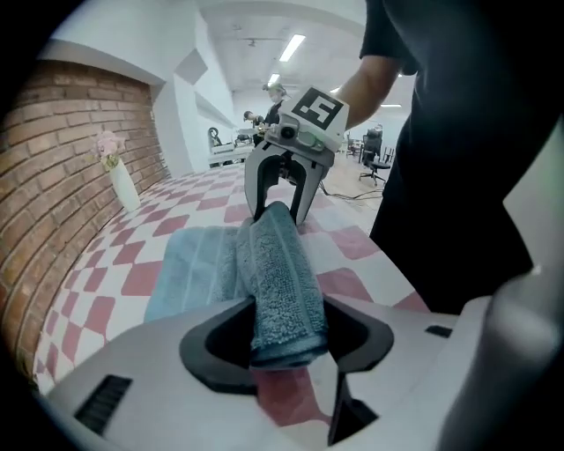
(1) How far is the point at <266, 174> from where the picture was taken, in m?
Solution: 0.186
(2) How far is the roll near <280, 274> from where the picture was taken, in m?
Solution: 0.107
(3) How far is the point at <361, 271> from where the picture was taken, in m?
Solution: 0.153
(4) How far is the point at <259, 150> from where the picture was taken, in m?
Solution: 0.169
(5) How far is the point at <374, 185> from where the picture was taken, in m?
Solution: 2.499
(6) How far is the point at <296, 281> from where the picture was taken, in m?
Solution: 0.104
